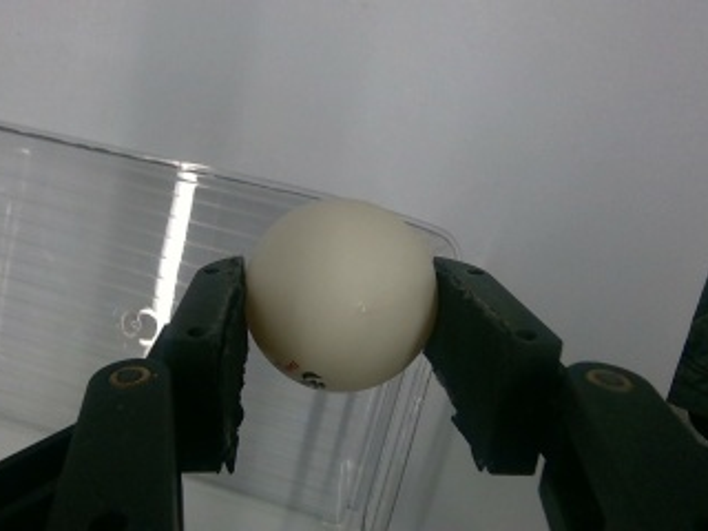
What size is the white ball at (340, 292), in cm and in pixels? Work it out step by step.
Actual size ≈ 3.4 cm
Edge pixels: (340, 200), (340, 390)
Size in pixels = 390 - 200 = 190 px
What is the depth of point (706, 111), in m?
0.202
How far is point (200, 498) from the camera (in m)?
0.253
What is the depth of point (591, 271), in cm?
21.5
